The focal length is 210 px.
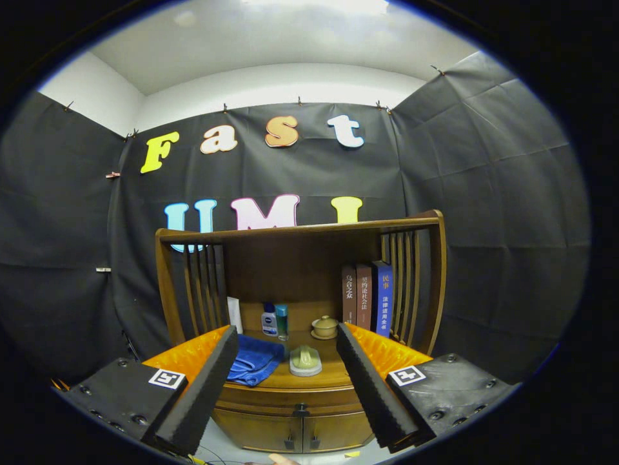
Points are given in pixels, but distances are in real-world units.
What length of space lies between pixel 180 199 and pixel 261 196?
18.40 inches

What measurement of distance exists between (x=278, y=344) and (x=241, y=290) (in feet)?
0.942

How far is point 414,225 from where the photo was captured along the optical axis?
0.356 m

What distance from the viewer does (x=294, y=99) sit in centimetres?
120.9

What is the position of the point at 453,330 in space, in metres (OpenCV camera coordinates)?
(0.704, 0.512, 0.713)

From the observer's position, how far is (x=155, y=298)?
2.983 feet

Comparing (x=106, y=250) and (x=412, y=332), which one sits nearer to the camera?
(x=412, y=332)

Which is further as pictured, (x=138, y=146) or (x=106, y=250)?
(x=138, y=146)

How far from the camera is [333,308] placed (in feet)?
2.185

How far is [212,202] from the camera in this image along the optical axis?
1.018 meters

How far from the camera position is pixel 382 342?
0.344ft

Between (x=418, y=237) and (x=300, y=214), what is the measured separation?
0.687m

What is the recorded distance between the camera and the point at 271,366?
0.396 metres

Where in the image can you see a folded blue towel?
(256, 361)

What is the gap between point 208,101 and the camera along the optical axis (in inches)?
45.95

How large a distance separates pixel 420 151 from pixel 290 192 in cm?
82.3

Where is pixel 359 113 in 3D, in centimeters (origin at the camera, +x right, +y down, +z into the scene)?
(36.5, -92.6, 120.0)

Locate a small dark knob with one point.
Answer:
(300, 409)

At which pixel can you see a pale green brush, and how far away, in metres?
[305,359], 0.397 metres

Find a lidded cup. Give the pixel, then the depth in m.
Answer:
[324, 326], 0.569 m

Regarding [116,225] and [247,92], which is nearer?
[116,225]
